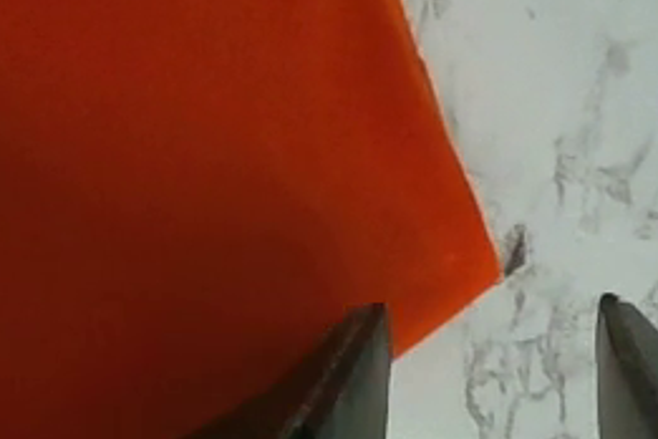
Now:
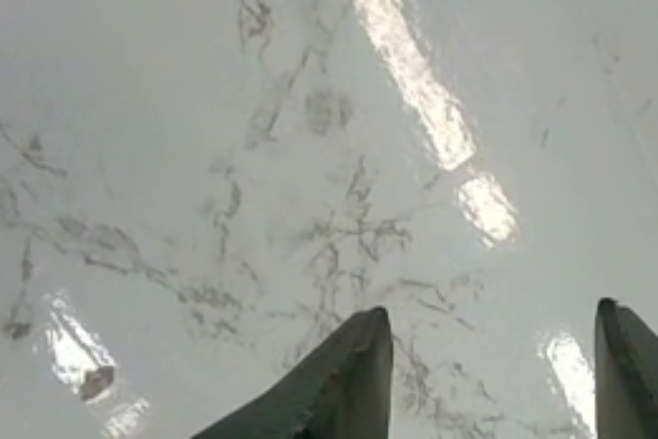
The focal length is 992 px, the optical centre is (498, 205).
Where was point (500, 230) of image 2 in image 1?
out of view
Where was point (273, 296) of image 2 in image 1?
out of view
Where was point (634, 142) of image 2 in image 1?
out of view
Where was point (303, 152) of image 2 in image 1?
out of view
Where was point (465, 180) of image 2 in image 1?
out of view
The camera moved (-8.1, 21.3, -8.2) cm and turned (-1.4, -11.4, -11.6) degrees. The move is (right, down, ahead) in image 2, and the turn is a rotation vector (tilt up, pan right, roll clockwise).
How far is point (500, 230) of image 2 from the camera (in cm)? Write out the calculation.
In image 1: out of view, so can't triangulate
Depth by eye ≈ 29.9 cm
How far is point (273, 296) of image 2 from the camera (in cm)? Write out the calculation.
In image 1: out of view, so can't triangulate
Depth by eye ≈ 27.3 cm
